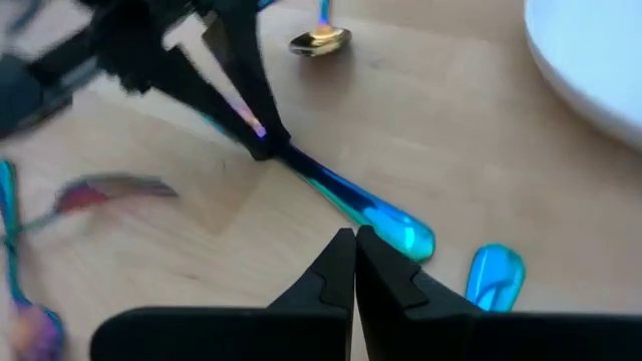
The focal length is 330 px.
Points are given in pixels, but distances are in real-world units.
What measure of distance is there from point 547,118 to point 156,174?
23.0cm

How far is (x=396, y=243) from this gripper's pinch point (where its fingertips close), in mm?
45

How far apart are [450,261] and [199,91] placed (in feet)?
0.457

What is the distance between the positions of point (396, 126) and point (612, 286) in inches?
4.67

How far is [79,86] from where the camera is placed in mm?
148

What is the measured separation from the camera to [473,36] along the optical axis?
216 mm

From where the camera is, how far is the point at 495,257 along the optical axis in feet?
0.449

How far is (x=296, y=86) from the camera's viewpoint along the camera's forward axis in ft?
0.746

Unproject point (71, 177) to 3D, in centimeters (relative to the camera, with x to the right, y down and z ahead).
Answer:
(-17.5, -0.2, 22.6)

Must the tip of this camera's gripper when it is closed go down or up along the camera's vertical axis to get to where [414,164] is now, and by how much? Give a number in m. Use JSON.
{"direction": "up", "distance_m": 0.027}

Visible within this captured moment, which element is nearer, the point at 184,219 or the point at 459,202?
the point at 459,202

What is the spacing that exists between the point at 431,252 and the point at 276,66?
17.6cm

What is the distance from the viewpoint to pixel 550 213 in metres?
0.144

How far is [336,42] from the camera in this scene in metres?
0.217

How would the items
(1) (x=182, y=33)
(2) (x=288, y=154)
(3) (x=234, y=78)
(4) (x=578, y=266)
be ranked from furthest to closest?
(1) (x=182, y=33) → (2) (x=288, y=154) → (3) (x=234, y=78) → (4) (x=578, y=266)

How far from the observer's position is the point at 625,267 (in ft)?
0.414

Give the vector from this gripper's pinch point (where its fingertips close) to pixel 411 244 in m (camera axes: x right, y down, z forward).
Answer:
(0.030, 0.009, 0.036)

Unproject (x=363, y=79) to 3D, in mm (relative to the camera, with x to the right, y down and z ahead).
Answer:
(28, -68, 216)

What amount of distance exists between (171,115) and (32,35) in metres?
0.284

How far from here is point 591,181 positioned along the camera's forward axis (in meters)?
0.147

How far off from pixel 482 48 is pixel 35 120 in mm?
242

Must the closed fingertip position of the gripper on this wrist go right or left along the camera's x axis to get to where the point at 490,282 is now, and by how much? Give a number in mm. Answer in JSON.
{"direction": "right", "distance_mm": 58}

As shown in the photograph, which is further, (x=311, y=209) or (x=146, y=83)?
(x=311, y=209)

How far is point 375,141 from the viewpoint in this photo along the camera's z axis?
0.187 m

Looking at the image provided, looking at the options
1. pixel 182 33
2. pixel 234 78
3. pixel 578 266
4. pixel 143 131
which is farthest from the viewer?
pixel 182 33

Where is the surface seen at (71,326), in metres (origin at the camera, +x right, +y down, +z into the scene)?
(-0.127, 0.073, 0.163)

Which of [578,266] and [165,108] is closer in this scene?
[578,266]
